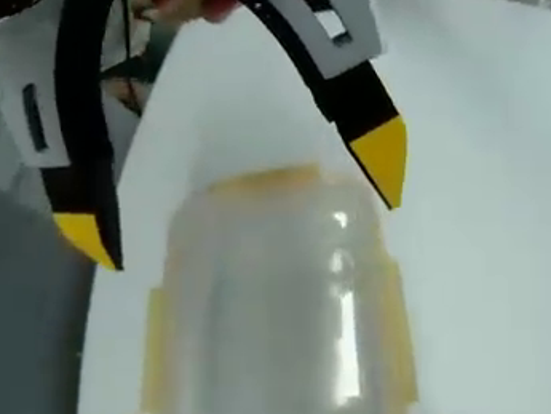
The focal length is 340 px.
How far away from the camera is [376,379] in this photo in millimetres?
174

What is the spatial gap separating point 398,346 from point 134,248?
0.218 m

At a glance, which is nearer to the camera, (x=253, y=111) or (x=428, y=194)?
(x=428, y=194)

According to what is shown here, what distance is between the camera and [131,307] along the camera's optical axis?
236mm

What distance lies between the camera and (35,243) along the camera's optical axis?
0.249 meters

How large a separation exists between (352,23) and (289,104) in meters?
0.244

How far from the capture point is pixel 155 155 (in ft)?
1.086

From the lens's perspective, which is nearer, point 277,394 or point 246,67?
point 277,394

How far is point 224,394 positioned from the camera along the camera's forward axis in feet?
0.611

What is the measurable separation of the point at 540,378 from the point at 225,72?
1.424 ft

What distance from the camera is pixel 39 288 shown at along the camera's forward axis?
240 mm

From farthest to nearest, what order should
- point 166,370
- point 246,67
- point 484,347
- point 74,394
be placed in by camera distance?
1. point 246,67
2. point 74,394
3. point 166,370
4. point 484,347

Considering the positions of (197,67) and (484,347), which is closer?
(484,347)

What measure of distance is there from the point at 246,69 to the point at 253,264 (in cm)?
26.2

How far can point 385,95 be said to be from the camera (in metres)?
0.111

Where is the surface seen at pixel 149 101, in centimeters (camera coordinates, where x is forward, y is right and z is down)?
(40.2, -15.9, -14.1)

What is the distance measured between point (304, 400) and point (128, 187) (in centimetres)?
25.3

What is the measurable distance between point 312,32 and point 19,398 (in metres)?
0.303

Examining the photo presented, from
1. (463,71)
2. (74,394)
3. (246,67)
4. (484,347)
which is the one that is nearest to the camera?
(484,347)

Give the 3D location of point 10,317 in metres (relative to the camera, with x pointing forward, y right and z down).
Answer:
(0.202, -0.216, 0.078)

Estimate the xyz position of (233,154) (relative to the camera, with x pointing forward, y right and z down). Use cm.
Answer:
(30.4, -3.7, -4.8)

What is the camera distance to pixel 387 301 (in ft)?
0.658

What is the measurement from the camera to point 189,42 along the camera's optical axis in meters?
0.489
